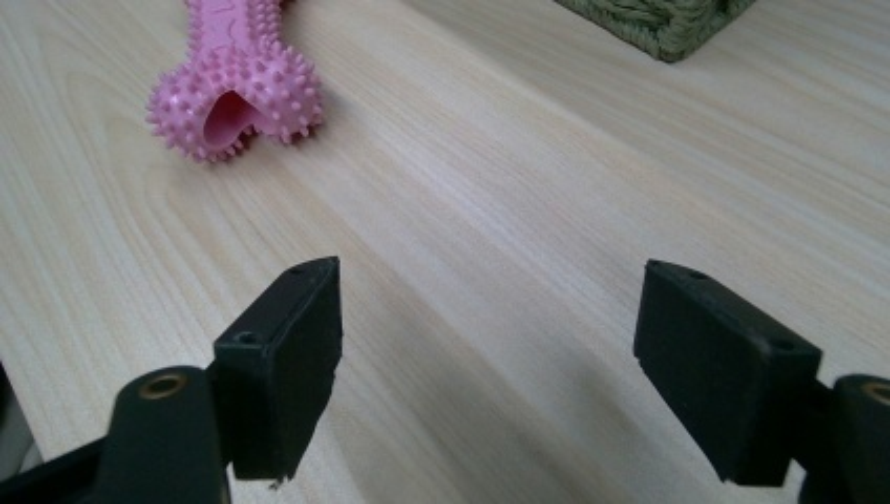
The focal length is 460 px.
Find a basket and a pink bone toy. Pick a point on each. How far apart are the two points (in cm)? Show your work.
Basket: pixel (660, 22), depth ≈ 15.7 cm
Pink bone toy: pixel (234, 89), depth ≈ 14.8 cm
Offset in the image plane ≈ 14.6 cm
Depth offset = 15.7 - 14.8 = 0.9 cm
Total distance = √(offset in the image plane² + depth offset²) = √(14.6² + 0.9²) = 14.6 cm
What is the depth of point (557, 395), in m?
0.12
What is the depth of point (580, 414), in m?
0.12
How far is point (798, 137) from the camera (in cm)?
14.7
